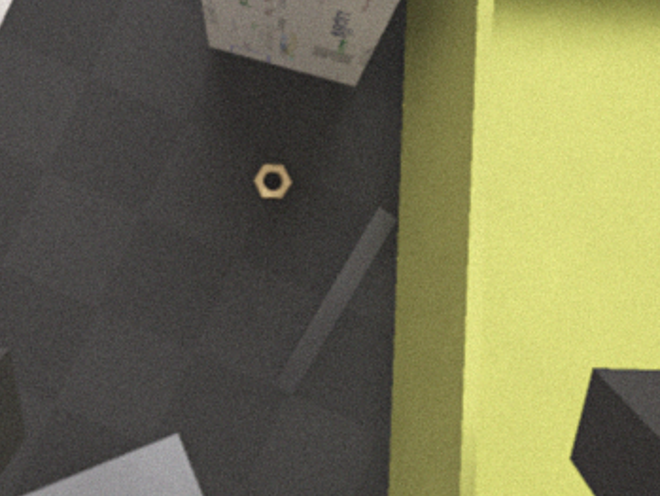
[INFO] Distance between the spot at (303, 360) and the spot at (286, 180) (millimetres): 74 mm
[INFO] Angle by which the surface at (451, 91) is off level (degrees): 90 degrees
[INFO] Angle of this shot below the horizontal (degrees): 81 degrees
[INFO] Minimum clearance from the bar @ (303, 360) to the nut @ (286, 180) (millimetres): 36 mm
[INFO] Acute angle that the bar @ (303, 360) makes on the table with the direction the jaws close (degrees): 60 degrees
